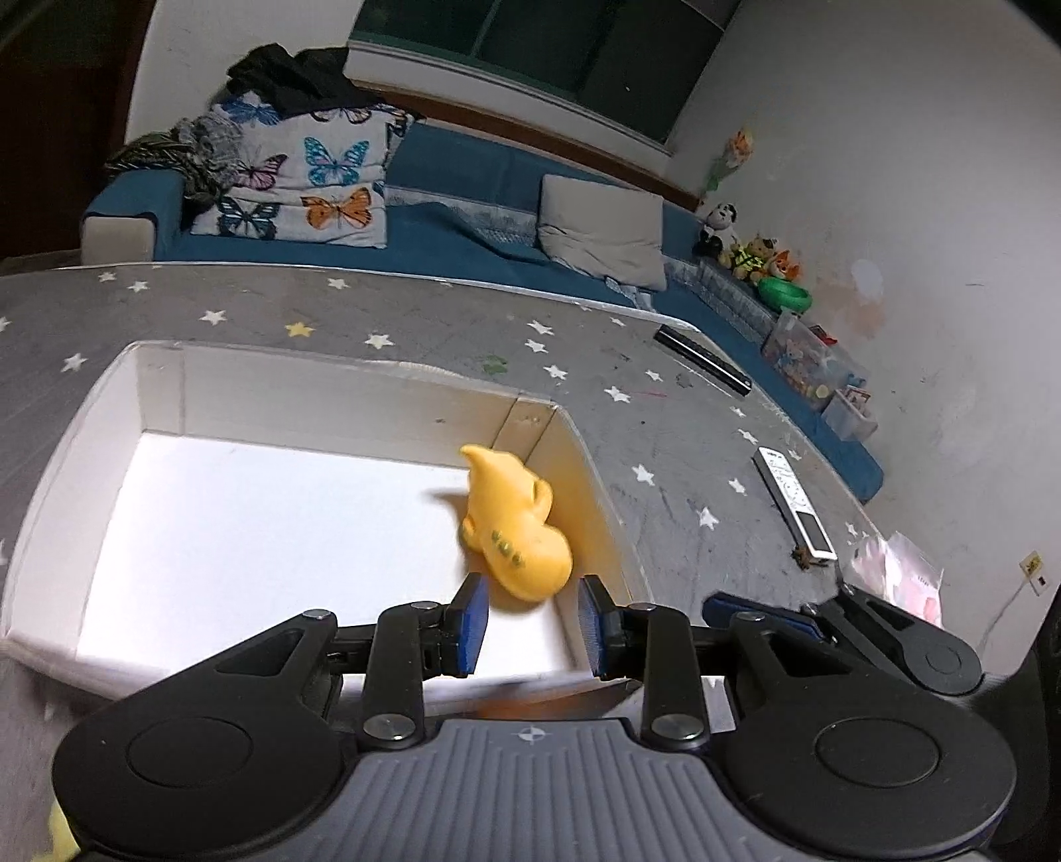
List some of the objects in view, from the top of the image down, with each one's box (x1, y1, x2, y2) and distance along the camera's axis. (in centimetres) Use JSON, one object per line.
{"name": "blue sofa", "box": [85, 123, 883, 502], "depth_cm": 168.3}
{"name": "beige cushion", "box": [538, 175, 666, 290], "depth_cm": 187.0}
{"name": "panda plush toy", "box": [692, 204, 737, 260], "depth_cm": 225.4}
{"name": "green bowl", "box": [757, 277, 812, 314], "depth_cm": 193.9}
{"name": "clear plastic container", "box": [762, 311, 857, 411], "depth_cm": 176.7}
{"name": "white box", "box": [0, 342, 651, 711], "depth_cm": 23.5}
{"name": "clear plastic container", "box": [822, 391, 878, 442], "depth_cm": 165.7}
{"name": "yellow toy", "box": [460, 445, 573, 602], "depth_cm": 27.3}
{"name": "white remote control", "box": [753, 448, 838, 566], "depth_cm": 43.2}
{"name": "clear plastic bag", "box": [843, 532, 943, 628], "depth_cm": 37.1}

